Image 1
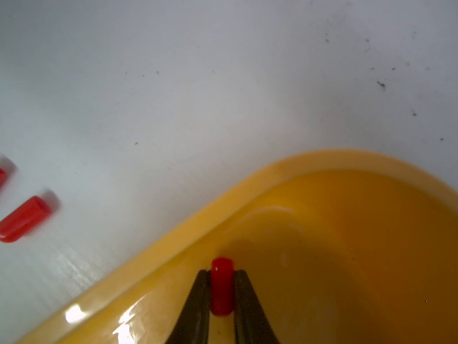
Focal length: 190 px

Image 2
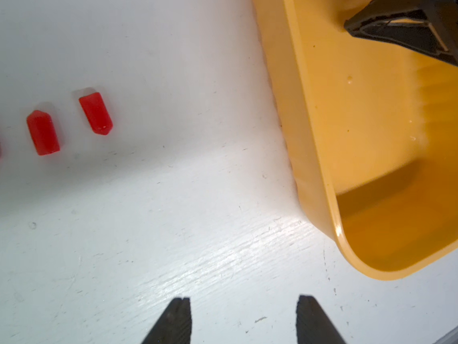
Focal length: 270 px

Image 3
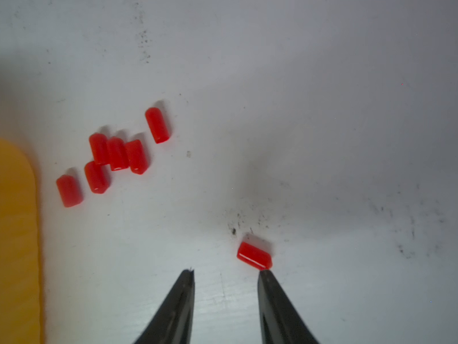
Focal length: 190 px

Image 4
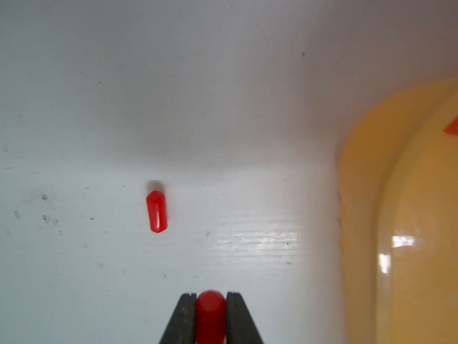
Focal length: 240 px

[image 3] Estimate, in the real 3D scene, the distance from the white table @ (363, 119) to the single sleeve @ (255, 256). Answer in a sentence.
The distance separating the white table @ (363, 119) and the single sleeve @ (255, 256) is roughly 11.6 centimetres.
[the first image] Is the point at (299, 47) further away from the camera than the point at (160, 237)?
Yes
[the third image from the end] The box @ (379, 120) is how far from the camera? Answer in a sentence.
The estimated depth of the box @ (379, 120) from the camera is 22.4 centimetres.
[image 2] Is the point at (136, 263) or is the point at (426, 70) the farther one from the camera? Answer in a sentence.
Of the point at (136, 263) and the point at (426, 70), the camera is farther from the point at (426, 70).
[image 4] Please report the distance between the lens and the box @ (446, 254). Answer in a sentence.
In camera coordinates, the box @ (446, 254) has a depth of 14.7 centimetres.
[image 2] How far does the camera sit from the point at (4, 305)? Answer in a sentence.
Relative to the camera, the point at (4, 305) sits at a depth of 17.4 centimetres.
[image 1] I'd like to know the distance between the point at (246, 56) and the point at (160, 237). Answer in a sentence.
The point at (246, 56) and the point at (160, 237) are 11.8 centimetres apart.
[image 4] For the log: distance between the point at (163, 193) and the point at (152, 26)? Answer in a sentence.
The 3D distance between the point at (163, 193) and the point at (152, 26) comes to 9.0 centimetres.
